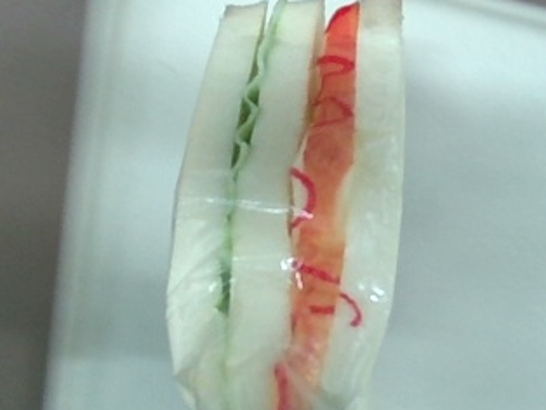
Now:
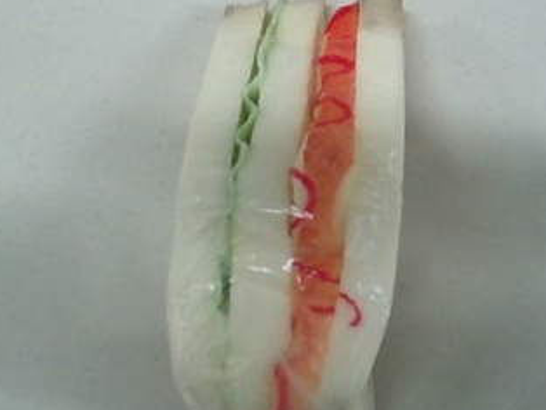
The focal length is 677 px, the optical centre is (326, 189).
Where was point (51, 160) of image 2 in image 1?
hidden
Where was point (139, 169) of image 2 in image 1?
[411, 276]
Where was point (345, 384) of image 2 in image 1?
moved
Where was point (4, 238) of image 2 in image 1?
hidden
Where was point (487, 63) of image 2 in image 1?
out of view
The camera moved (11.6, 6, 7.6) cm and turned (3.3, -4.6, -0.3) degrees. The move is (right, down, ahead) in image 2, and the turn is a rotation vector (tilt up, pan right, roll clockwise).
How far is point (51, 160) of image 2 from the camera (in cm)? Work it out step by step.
Match in image 1: hidden, so can't triangulate
Estimated depth ≈ 20.7 cm
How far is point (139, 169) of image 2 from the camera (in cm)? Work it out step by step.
Match in image 1: (411, 276)
Lens distortion: small
With the camera's turn undone = (411, 276) rotated by (-3.3, 4.6, 0.3) degrees = (467, 318)
Shift in x = 467 - 139 = 328 px
Pixels from centre = 467 - 326 = 141 px
Depth = (focal length × move right - pixels from centre × move ahead) / shift = (677 × 11.6 - 141 × 7.6) / 328 = (7853.2 - 1071.6) / 328 = 6781.6 / 328 = 20.7 cm
